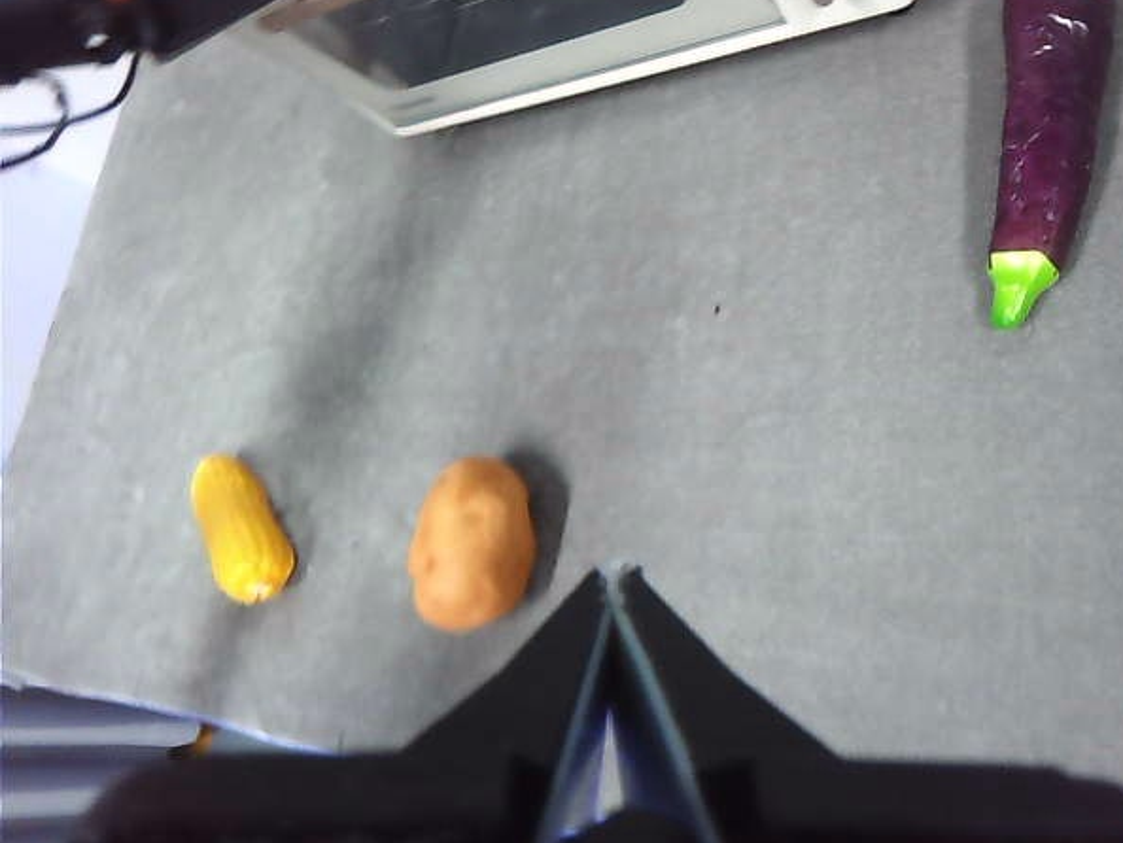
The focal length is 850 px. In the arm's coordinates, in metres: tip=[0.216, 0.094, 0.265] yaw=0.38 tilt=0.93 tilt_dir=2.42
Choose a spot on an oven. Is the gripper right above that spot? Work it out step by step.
Oven: at (570, 19)
Spot straight below the gripper: (951, 729)
Offset right in the picture: about -0.126 m
Offset up in the picture: about 0.357 m
Picture right, in the arm's axes = (cos(yaw), sin(yaw)) = (cos(0.38), sin(0.38)) = (0.929, 0.371)
Picture up, in the arm's axes = (-sin(yaw), cos(yaw)) = (-0.371, 0.929)
Move = offset right * picture right + offset up * picture up = -0.126 * (0.929, 0.371) + 0.357 * (-0.371, 0.929) = (-0.250, 0.285) m
Goal = tip + move = (0.216, 0.094) + (-0.250, 0.285) = (-0.034, 0.379) m
Distance to move = sqrt((-0.250)^2 + 0.285^2) = 0.379 m
Lined up (within 0.02 m)? 0.379 >= 0.02, so no
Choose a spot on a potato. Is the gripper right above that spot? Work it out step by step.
Potato: at (469, 543)
Spot straight below the gripper: (951, 729)
Offset right in the picture: about -0.207 m
Offset up in the picture: about 0.090 m
Picture right, in the arm's axes = (cos(yaw), sin(yaw)) = (cos(0.38), sin(0.38)) = (0.929, 0.371)
Picture up, in the arm's axes = (-sin(yaw), cos(yaw)) = (-0.371, 0.929)
Move = offset right * picture right + offset up * picture up = -0.207 * (0.929, 0.371) + 0.090 * (-0.371, 0.929) = (-0.226, 0.007) m
Goal = tip + move = (0.216, 0.094) + (-0.226, 0.007) = (-0.010, 0.101) m
Distance to move = sqrt((-0.226)^2 + 0.007^2) = 0.226 m
Lined up (within 0.02 m)? 0.226 >= 0.02, so no
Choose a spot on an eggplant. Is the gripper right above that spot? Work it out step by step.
Eggplant: at (1044, 127)
Spot straight below the gripper: (951, 729)
Offset right in the picture: about 0.078 m
Offset up in the picture: about 0.223 m
Picture right, in the arm's axes = (cos(yaw), sin(yaw)) = (cos(0.38), sin(0.38)) = (0.929, 0.371)
Picture up, in the arm's axes = (-sin(yaw), cos(yaw)) = (-0.371, 0.929)
Move = offset right * picture right + offset up * picture up = 0.078 * (0.929, 0.371) + 0.223 * (-0.371, 0.929) = (-0.010, 0.236) m
Goal = tip + move = (0.216, 0.094) + (-0.010, 0.236) = (0.206, 0.330) m
Distance to move = sqrt((-0.010)^2 + 0.236^2) = 0.236 m
Lined up (within 0.02 m)? 0.236 >= 0.02, so no
